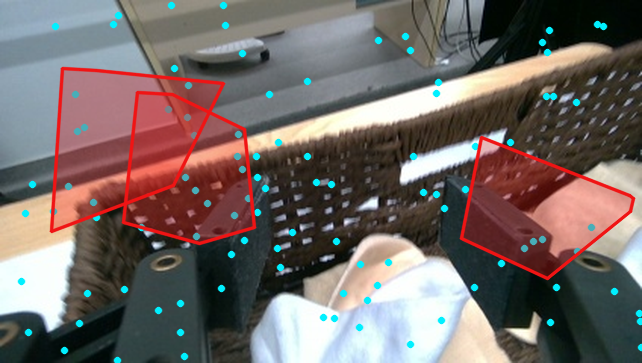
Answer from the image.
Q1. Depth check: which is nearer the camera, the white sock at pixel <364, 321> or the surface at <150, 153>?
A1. white sock at pixel <364, 321>

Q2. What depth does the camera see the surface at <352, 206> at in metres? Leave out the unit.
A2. 0.198

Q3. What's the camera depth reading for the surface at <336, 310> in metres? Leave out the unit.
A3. 0.180

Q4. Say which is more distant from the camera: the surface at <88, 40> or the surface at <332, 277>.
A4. surface at <88, 40>

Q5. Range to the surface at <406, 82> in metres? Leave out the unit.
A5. 1.560

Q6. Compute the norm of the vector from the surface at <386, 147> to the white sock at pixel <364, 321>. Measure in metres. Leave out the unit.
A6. 0.088

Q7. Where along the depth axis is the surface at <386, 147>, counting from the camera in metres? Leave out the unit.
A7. 0.176

